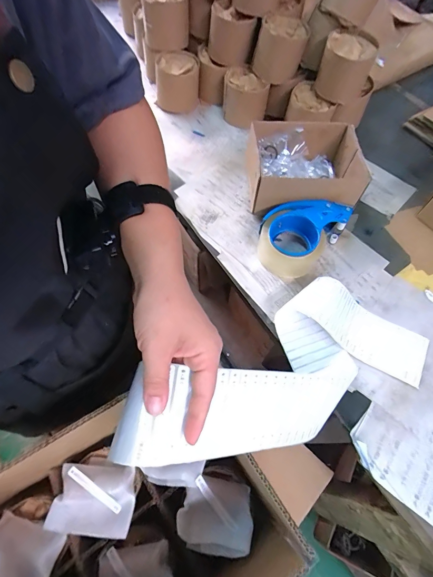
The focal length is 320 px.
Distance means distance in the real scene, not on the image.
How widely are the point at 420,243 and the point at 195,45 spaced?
618 mm

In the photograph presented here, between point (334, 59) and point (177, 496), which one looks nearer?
point (177, 496)

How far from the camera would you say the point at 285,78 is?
646 mm

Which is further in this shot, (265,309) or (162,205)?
(265,309)

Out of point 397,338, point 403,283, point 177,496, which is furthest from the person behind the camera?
point 403,283

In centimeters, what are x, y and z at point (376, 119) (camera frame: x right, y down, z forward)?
(37.4, -39.6, 74.0)

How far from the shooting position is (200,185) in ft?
2.009

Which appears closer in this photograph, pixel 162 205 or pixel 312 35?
pixel 162 205

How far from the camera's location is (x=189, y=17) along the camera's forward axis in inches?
26.23

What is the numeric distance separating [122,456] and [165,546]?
0.699ft

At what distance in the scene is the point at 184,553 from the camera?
15.80 inches

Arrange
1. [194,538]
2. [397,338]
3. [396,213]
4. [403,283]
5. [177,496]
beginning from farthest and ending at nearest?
[396,213] > [403,283] > [397,338] > [177,496] > [194,538]

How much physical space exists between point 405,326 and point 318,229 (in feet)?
0.666

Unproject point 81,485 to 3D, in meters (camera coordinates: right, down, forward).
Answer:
(-0.167, 0.244, 0.393)

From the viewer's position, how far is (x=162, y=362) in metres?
0.249

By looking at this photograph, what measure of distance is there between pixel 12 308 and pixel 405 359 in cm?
48.9

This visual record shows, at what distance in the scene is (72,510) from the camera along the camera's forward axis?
0.388 meters

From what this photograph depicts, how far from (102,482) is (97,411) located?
12.8cm

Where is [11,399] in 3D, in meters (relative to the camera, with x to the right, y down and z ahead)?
(-0.220, 0.119, 0.341)

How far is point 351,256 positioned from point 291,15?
0.514 meters

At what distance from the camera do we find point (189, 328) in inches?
10.12

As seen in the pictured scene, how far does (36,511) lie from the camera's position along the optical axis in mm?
406

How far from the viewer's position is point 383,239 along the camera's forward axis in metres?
0.575
